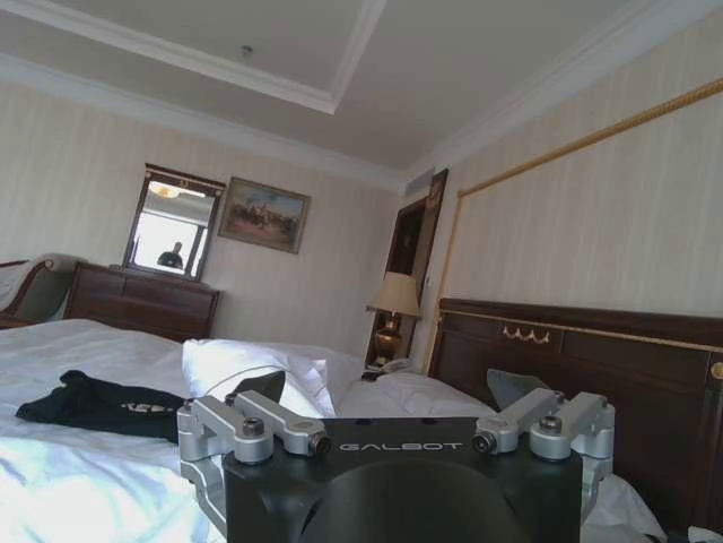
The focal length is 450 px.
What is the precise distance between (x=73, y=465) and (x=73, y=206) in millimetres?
3889

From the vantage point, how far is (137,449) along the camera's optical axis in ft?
3.09

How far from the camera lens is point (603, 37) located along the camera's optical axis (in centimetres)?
201.1

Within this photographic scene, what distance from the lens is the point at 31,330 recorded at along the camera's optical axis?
5.745 ft

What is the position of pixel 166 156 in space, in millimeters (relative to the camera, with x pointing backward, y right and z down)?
(-4126, -1827, -1123)

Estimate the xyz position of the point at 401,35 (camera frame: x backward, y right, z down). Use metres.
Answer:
(-2.391, 0.207, -1.303)

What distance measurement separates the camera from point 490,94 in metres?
2.78

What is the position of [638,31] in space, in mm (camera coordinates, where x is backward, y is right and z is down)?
(-1822, 1136, -1015)

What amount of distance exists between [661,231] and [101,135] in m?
4.35

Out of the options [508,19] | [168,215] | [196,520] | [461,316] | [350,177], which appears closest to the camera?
[196,520]

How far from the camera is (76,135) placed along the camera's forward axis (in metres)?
3.95

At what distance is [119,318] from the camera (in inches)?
141.34

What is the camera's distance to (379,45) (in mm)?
2525

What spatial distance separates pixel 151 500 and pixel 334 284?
369.1 centimetres

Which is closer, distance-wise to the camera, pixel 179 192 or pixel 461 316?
pixel 461 316

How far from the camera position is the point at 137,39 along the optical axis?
10.396 feet

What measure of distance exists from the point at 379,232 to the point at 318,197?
716mm

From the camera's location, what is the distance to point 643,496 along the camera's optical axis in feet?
4.23

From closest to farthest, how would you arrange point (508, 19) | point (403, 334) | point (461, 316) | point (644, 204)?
point (644, 204) < point (508, 19) < point (461, 316) < point (403, 334)

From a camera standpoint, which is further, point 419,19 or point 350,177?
point 350,177

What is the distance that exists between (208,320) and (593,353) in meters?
3.04

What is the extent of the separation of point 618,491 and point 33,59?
4.92m

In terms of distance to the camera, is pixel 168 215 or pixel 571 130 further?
pixel 168 215
